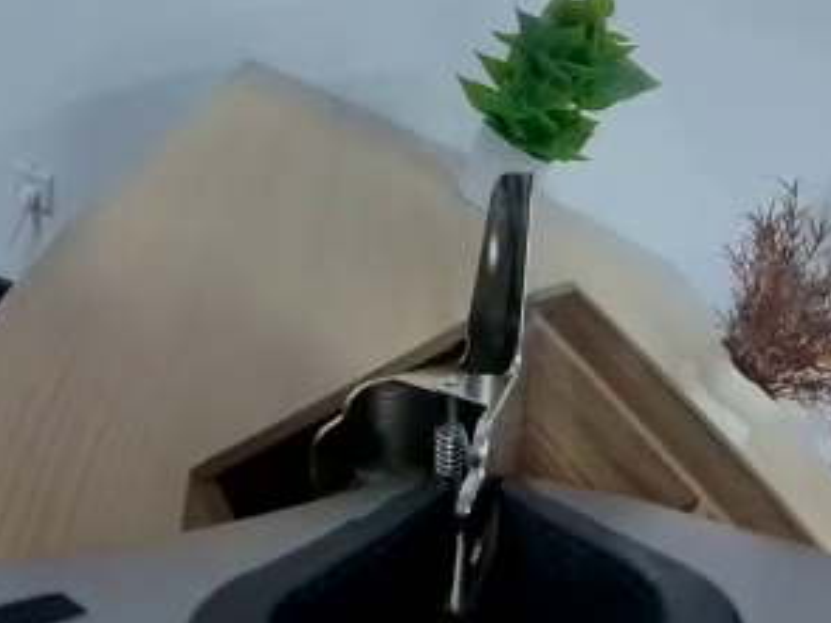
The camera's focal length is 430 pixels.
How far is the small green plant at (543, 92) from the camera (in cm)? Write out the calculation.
True size ~ 17.1 cm
Opposite edges: (502, 135), (608, 25)
Size in the image = sqrt((608 - 502)**2 + (135 - 25)**2) = 153 px
Depth = focal length * true size / size in the image = 430 * 17.1 / 153 = 48.1 cm
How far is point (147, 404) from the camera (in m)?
0.156
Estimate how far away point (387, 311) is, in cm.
29.8
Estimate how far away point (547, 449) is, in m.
0.146
